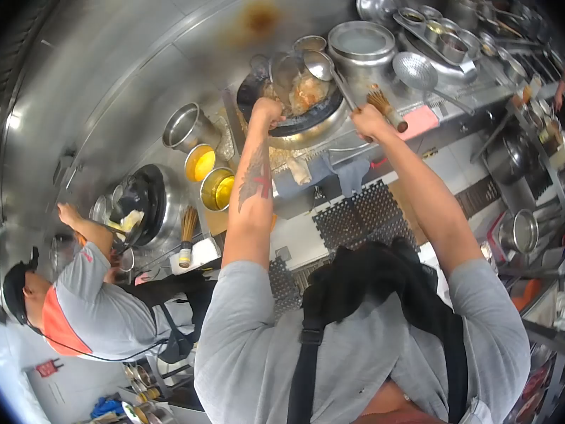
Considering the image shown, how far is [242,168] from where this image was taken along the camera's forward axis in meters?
0.40

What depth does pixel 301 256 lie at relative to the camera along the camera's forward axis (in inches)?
59.34

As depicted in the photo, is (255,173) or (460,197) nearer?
(255,173)

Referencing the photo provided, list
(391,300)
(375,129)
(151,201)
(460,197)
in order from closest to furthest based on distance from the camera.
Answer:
(391,300), (375,129), (151,201), (460,197)

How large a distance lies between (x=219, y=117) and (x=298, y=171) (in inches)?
23.11

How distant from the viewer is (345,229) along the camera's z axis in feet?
4.73

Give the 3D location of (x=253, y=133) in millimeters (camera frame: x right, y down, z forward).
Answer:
(-59, -161, 420)

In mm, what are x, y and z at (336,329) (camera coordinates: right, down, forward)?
(65, 141, 228)

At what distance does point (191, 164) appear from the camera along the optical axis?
883 mm

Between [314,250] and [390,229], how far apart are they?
0.55 metres

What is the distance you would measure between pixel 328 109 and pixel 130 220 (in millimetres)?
1122

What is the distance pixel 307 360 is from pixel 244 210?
0.27 metres

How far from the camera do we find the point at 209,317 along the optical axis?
24.9 cm

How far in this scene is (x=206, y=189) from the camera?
86.2 cm

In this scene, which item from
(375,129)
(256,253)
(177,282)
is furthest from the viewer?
(177,282)

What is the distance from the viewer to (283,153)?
3.009 feet

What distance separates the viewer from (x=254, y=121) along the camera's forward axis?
42.8 centimetres

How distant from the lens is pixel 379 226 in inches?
53.79

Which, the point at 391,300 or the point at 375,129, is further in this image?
the point at 375,129

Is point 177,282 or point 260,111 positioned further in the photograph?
point 177,282

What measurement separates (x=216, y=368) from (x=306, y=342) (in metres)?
0.10

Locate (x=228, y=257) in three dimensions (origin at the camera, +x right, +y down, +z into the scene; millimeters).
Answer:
(-88, 74, 338)

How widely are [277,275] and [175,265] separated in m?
0.82
